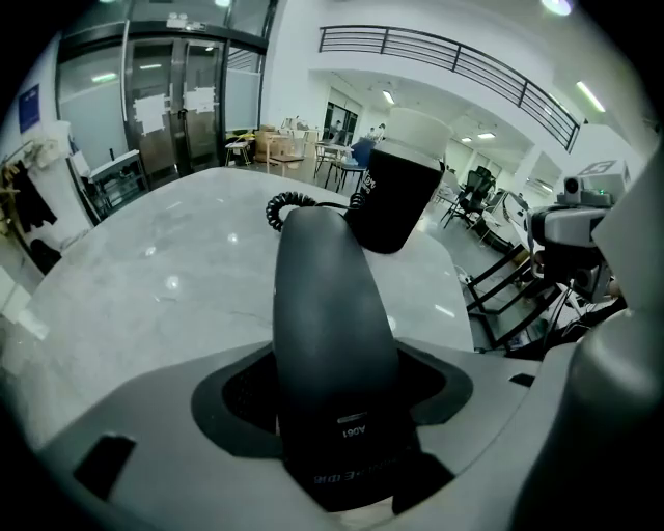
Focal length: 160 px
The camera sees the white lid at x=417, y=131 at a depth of 4.6 in.
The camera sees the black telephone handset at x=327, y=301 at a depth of 3.5 in.
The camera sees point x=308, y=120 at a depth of 107.2 in.
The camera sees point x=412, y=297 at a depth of 6.0 in.
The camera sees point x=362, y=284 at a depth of 4.0 in.
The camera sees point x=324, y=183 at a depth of 91.1 in.
